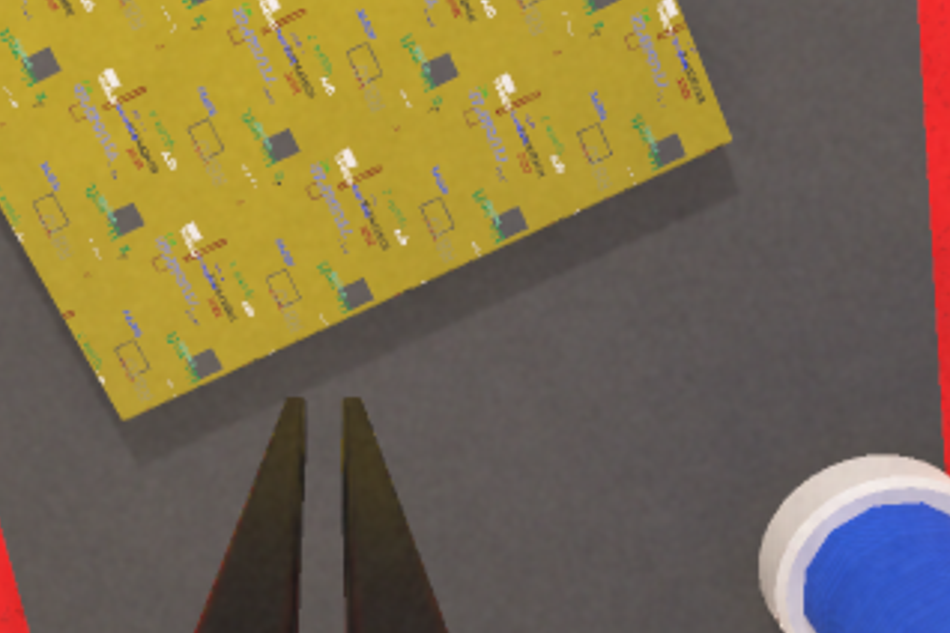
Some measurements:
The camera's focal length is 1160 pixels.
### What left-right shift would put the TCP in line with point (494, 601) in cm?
6.7 centimetres right

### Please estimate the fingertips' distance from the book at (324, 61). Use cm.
25.5 centimetres

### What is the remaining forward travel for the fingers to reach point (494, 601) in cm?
27.8 centimetres

